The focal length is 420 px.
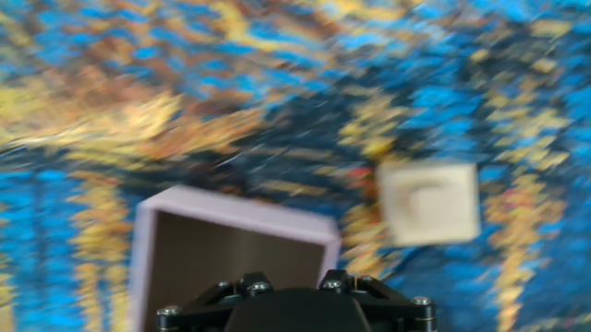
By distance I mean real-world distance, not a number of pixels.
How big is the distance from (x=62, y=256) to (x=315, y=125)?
26.9cm

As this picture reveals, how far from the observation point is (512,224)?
0.383 m

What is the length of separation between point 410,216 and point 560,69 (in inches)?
7.42

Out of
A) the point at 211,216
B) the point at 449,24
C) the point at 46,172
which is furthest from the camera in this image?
the point at 46,172

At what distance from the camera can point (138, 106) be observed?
372mm

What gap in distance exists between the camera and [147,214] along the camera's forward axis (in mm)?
323

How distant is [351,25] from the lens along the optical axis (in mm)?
359

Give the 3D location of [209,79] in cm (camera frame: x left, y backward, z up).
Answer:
(7.9, -36.7, 8.1)

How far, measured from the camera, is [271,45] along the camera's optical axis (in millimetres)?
363

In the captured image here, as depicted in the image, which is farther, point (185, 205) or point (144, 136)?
point (144, 136)

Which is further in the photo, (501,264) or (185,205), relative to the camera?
(501,264)

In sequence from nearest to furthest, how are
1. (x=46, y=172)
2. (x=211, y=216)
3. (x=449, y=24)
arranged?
1. (x=211, y=216)
2. (x=449, y=24)
3. (x=46, y=172)

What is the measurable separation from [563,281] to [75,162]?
46.5cm

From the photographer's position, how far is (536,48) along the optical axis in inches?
14.14

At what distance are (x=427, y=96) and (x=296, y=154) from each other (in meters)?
0.125

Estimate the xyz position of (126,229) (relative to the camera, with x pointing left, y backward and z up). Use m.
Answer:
(0.160, -0.390, -0.053)

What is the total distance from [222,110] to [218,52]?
0.164ft

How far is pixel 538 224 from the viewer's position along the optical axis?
0.383m

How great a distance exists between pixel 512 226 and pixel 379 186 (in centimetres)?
12.7

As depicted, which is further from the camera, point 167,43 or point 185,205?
point 167,43

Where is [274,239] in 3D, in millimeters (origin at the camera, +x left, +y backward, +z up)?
(22, -383, -62)

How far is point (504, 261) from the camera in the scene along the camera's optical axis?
0.389m

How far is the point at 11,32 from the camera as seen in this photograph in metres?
0.364
